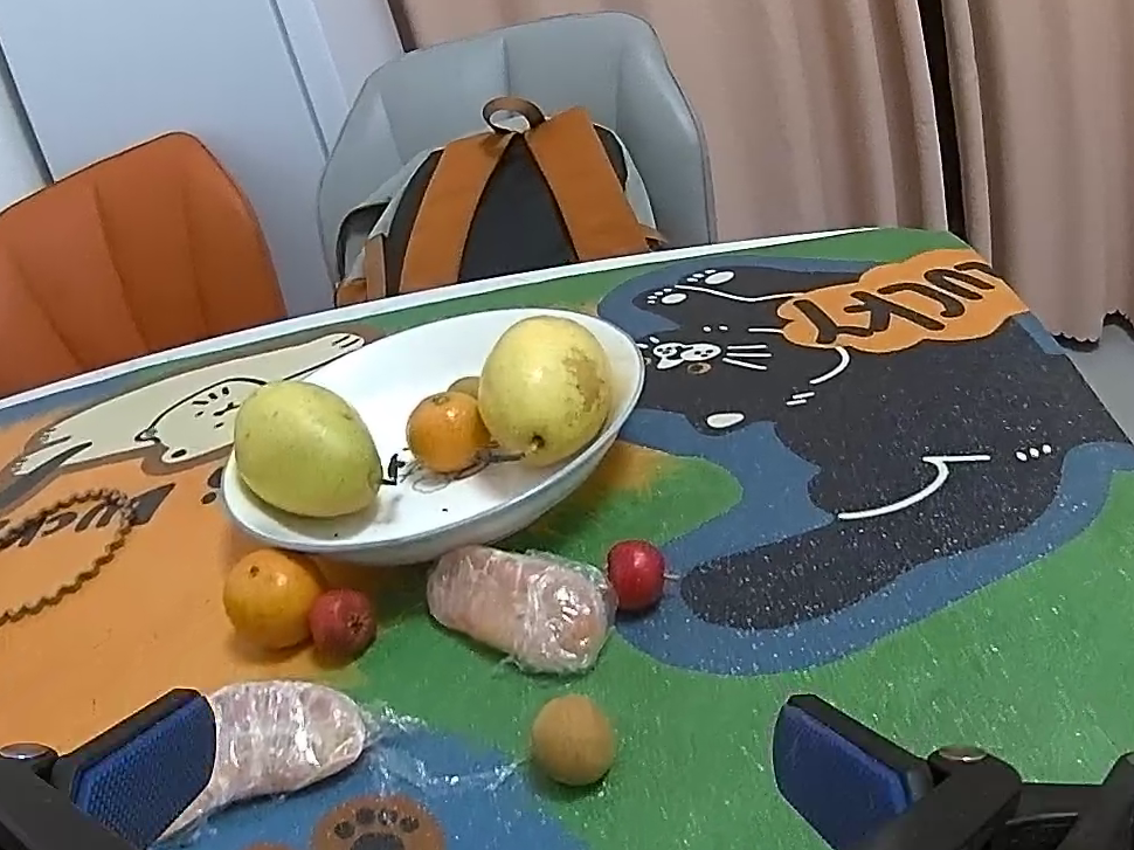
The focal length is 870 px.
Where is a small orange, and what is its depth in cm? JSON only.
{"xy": [274, 591], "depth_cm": 33.8}
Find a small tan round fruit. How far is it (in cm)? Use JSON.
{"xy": [572, 738], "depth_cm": 25.6}
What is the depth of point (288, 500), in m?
0.39
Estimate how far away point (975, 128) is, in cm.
137.7
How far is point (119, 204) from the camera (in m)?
1.19
